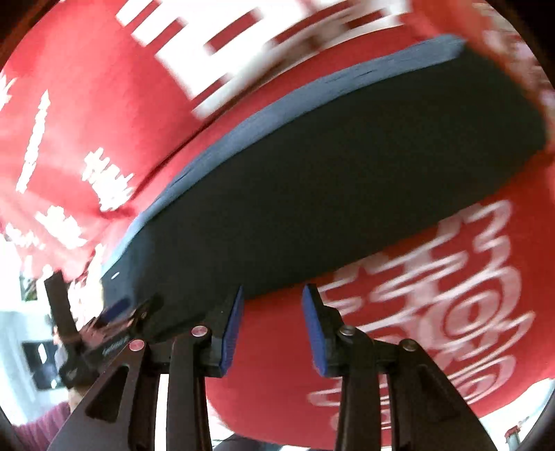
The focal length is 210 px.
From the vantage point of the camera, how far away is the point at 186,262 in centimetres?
22.8

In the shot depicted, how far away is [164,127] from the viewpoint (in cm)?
22.9

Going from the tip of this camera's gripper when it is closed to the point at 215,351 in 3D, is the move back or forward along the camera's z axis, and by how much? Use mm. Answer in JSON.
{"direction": "back", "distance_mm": 58}

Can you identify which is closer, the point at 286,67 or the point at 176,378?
the point at 176,378

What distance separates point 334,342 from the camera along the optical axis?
0.07m

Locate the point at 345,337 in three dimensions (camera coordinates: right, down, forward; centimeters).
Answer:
(2.8, 3.9, 7.3)

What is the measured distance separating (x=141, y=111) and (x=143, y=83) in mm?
41

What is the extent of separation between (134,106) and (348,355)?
0.33 metres

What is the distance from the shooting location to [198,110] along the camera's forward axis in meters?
0.22

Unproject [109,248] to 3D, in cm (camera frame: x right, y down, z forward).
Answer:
(-46.8, 3.2, 47.7)

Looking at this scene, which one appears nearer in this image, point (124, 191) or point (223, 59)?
point (223, 59)

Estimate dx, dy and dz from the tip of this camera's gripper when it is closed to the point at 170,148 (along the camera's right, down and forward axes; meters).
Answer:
(-0.155, -0.168, 0.143)

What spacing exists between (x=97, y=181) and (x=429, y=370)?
52.2 centimetres

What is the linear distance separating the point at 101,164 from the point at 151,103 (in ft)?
0.60

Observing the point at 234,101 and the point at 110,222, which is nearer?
the point at 234,101

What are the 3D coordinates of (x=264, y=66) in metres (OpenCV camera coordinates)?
(-0.010, -0.191, 0.182)

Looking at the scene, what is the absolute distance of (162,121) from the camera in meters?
0.22

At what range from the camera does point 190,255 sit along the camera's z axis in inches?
8.88

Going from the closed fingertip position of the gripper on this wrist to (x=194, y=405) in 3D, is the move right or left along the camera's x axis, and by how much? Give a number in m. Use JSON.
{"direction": "left", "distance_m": 0.024}

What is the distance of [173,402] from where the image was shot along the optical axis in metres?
0.04

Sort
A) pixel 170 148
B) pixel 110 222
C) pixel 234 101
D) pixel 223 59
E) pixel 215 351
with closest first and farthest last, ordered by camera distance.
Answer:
pixel 215 351
pixel 223 59
pixel 234 101
pixel 170 148
pixel 110 222

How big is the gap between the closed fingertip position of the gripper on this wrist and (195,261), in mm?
126

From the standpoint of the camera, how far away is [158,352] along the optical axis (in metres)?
0.07

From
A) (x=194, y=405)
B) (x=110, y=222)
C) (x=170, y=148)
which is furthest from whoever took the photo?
(x=110, y=222)

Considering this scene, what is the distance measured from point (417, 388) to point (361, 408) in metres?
0.02

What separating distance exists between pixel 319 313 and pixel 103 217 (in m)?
0.54

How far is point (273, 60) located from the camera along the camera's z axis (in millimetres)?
176
